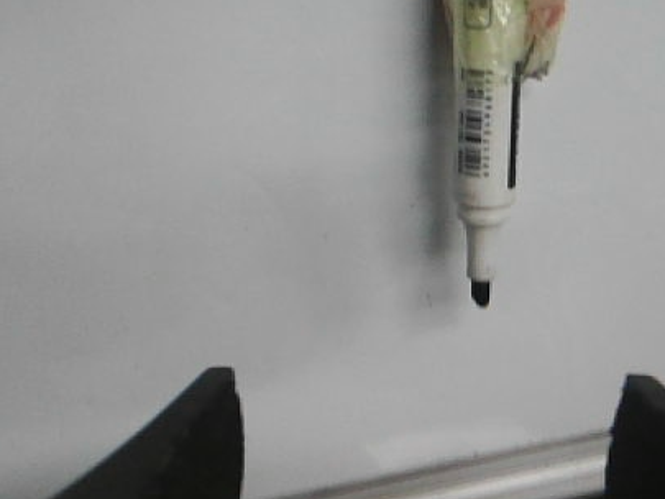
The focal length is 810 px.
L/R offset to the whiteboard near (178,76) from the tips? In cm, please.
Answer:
left 5.5
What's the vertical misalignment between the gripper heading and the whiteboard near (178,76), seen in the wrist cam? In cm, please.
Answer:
up 3.4
